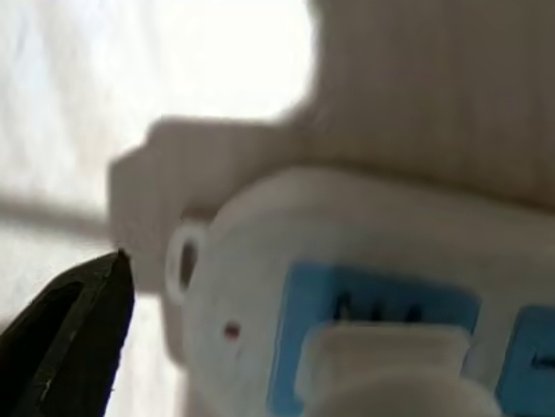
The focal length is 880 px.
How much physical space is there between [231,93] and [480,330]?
0.226ft

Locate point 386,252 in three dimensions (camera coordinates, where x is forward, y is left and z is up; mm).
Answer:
(157, -20, -8)

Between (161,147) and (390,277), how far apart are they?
6.0cm

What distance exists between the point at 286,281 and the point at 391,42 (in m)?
0.052

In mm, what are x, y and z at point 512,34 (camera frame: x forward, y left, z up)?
(170, -45, 33)

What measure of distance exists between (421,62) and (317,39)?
2.0cm

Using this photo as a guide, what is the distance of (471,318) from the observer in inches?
6.19

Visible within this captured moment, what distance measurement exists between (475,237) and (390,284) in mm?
17

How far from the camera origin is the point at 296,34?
0.584 ft

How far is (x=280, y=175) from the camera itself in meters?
0.181

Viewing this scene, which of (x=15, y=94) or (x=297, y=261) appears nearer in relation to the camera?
(x=297, y=261)

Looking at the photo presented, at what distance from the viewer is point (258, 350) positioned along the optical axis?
0.537ft

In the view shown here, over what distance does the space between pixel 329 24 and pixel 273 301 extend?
0.181ft

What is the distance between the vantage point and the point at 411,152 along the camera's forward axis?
18.1cm

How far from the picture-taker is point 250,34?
18.0 cm

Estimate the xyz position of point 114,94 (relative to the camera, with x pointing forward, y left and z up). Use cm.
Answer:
(18.9, 3.2, 2.2)

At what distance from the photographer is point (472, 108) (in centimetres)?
17.6

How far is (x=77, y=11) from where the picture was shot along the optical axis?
185 millimetres

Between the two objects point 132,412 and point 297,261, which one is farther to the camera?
point 132,412

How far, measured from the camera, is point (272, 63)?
181mm
